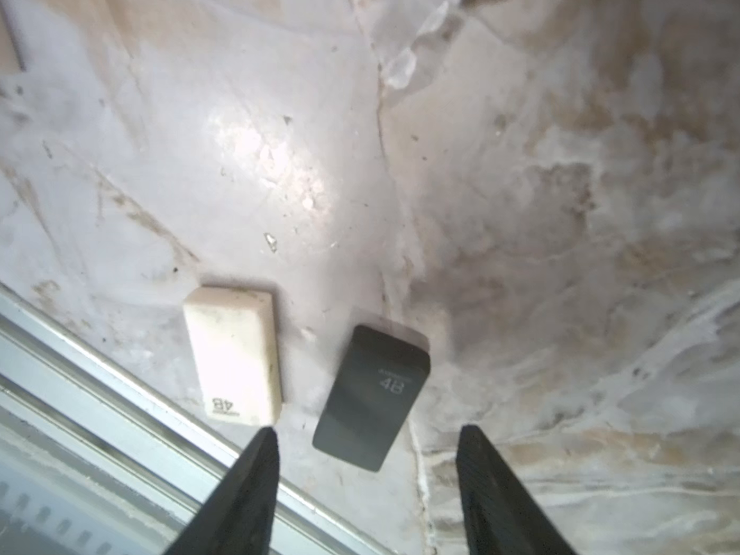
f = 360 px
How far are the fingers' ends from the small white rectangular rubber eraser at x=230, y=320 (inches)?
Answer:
2.0 inches
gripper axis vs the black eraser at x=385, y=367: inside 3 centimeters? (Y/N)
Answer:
Y
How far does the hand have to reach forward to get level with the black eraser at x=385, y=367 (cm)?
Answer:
1.6 centimeters
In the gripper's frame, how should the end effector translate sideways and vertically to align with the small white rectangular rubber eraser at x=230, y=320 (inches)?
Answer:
left 1.6 inches; up 0.9 inches
